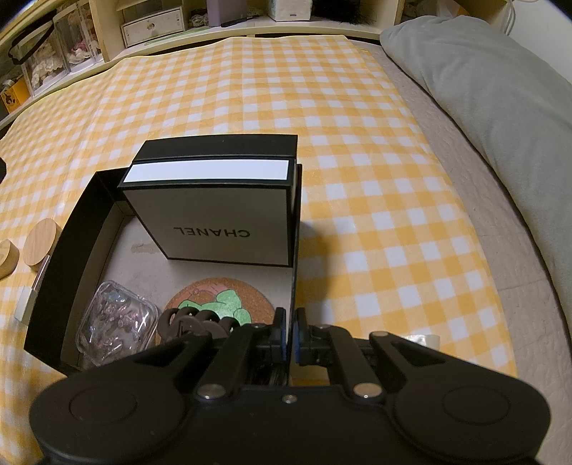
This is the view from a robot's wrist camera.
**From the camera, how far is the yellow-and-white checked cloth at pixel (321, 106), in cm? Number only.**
34.1

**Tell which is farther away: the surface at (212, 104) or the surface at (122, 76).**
surface at (122, 76)

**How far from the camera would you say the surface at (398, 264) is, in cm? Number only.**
22.2

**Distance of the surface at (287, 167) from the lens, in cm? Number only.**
15.1

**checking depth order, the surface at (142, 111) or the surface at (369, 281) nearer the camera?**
surface at (369, 281)

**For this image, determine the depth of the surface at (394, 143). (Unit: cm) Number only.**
30.9

